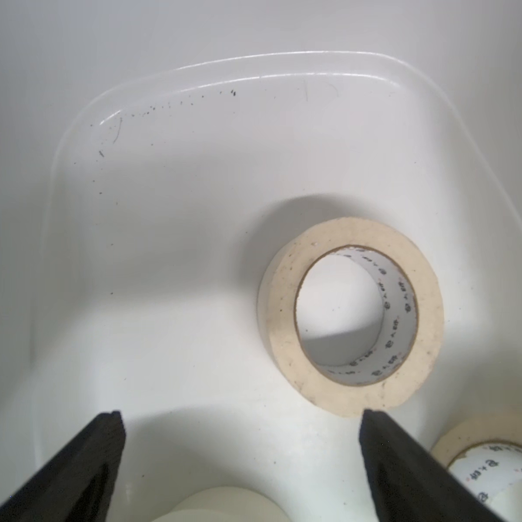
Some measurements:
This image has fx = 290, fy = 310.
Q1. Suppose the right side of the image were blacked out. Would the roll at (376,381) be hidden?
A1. Yes

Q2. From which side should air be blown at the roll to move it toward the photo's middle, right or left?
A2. Right

